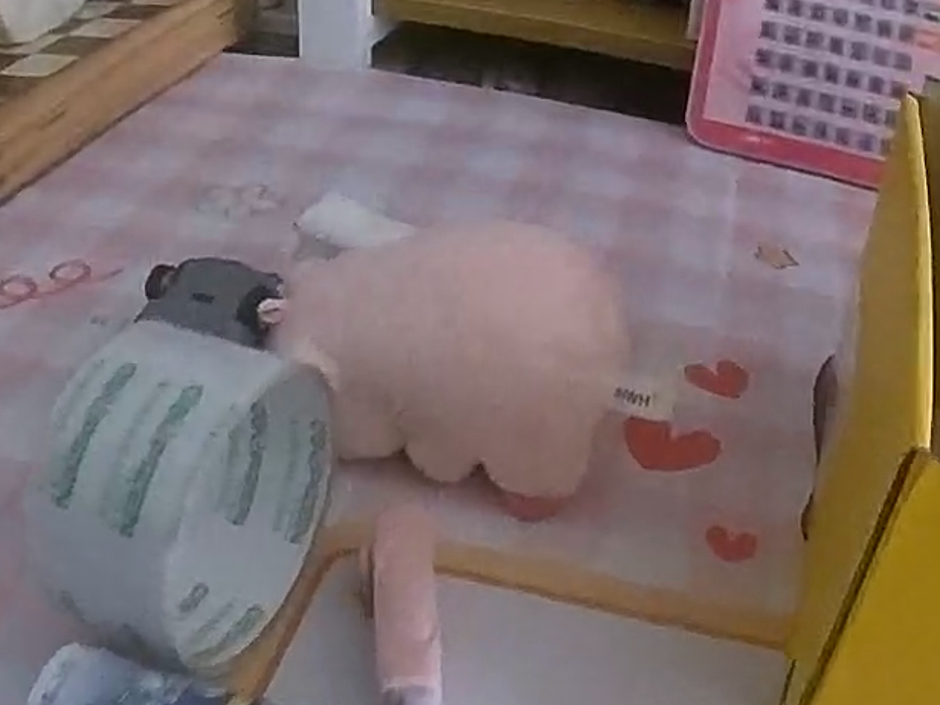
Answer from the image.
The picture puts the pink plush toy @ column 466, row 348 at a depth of 12.7 inches.
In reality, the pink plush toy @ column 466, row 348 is 2.9 inches wide.
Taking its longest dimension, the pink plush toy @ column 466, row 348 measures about 4.1 inches.
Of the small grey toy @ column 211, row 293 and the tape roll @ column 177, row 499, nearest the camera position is the tape roll.
